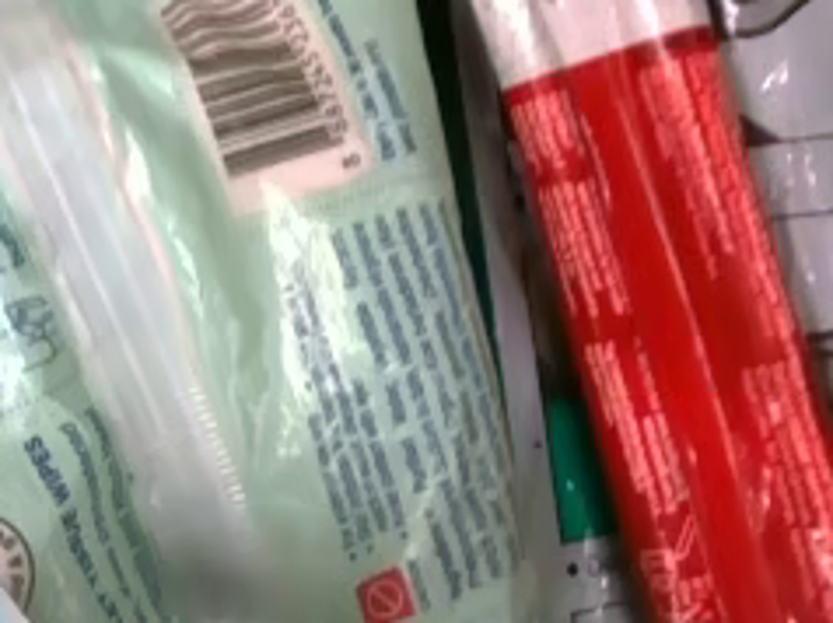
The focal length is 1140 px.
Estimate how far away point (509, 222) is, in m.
0.142
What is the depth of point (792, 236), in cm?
14.1
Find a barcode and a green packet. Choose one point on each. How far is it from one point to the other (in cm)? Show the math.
Barcode: at (267, 96), depth ≈ 12.3 cm
Green packet: at (68, 208), depth ≈ 12.1 cm
Gap across the image ≈ 2.4 cm
Depth gap = 12.3 - 12.1 = 0.2 cm
Distance = √(gap across the image² + depth gap²) = √(2.4² + 0.2²) = 2.4 cm
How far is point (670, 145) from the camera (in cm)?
13.4
